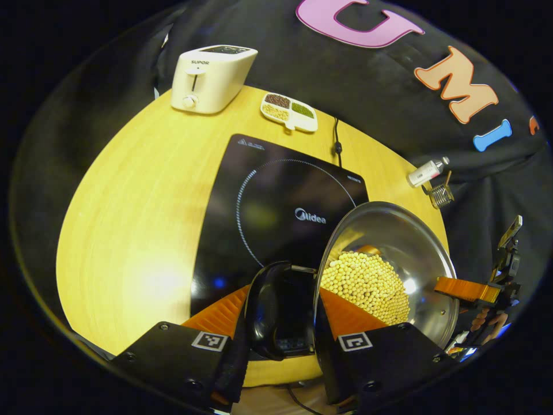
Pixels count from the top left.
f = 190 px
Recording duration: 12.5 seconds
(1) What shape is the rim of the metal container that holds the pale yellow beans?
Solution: The rim of the metal container is round.
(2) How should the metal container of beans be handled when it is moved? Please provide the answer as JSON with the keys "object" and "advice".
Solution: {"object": "metal container of beans", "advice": "Grip it firmly and keep it level so that the beans do not spill."}
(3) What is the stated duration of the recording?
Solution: The stated duration of the recording is 12.5 seconds.
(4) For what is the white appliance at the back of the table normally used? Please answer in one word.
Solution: Toasting
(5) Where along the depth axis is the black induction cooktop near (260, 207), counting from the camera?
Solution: Around 9.0 in.
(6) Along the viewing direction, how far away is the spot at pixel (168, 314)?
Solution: Around 6.3 in.
